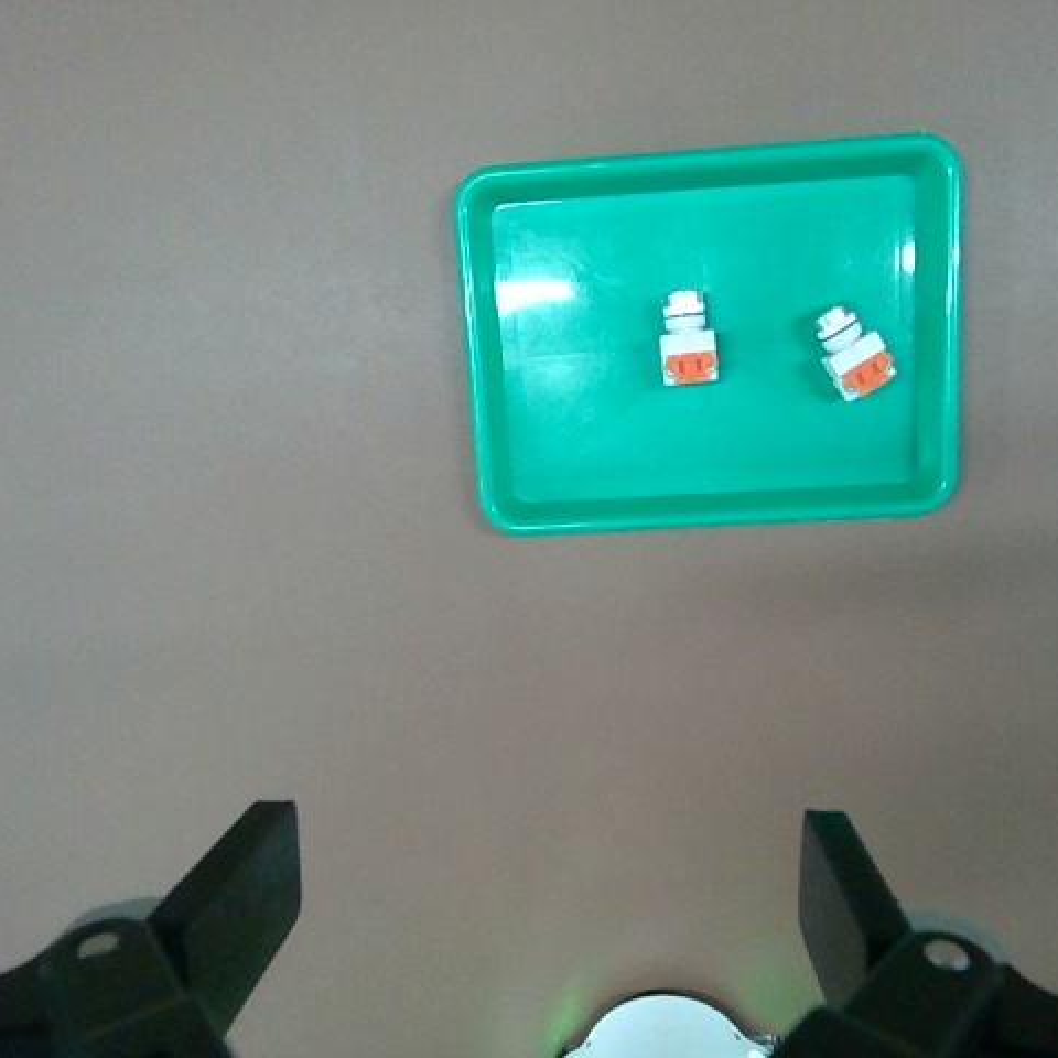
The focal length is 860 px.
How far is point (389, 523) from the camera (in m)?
0.65
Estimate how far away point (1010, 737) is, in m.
0.66
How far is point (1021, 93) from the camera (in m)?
0.56
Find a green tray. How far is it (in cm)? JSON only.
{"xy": [790, 230], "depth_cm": 59.1}
